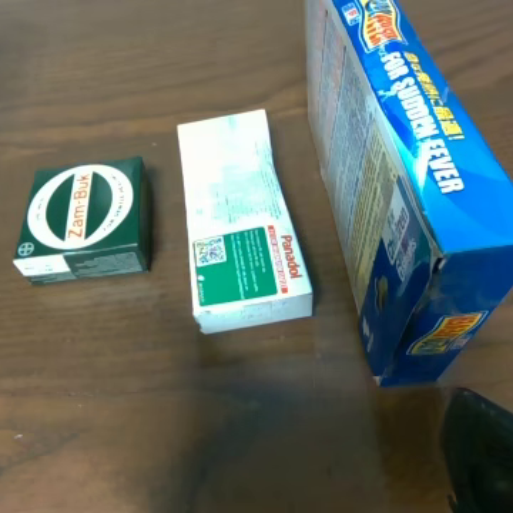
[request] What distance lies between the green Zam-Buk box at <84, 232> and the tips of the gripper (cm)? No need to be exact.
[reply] 15 cm
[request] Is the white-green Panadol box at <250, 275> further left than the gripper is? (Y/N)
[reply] N
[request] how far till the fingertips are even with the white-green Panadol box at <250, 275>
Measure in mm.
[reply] 107 mm
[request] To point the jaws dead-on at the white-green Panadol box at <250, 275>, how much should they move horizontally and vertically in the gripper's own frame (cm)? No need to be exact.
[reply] 2 cm to the right; 2 cm down
